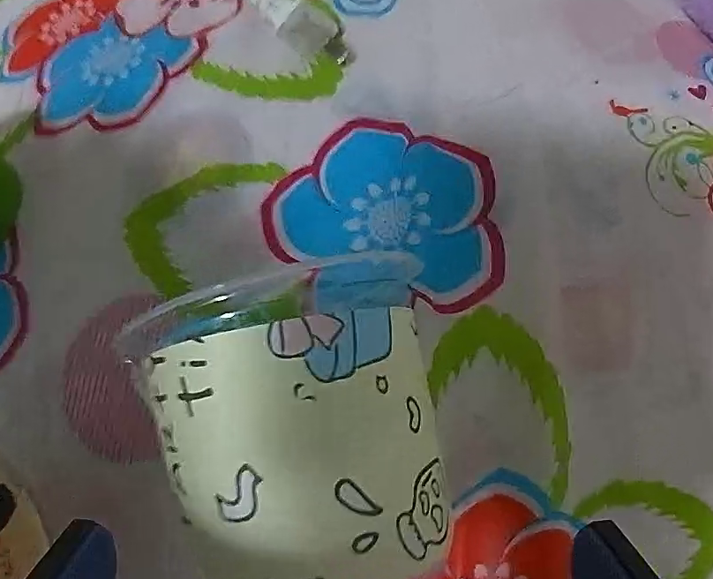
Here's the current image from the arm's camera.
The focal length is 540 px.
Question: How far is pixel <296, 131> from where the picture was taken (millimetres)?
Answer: It's 186 millimetres away.

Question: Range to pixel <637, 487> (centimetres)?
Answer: Approximately 15.0 centimetres.

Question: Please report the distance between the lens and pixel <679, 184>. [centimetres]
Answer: Close to 17.8 centimetres.

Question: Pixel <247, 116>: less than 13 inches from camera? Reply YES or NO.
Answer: YES.

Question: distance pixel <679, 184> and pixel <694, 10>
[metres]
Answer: 0.104 metres

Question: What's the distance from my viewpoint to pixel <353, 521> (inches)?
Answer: Maybe 3.7 inches.

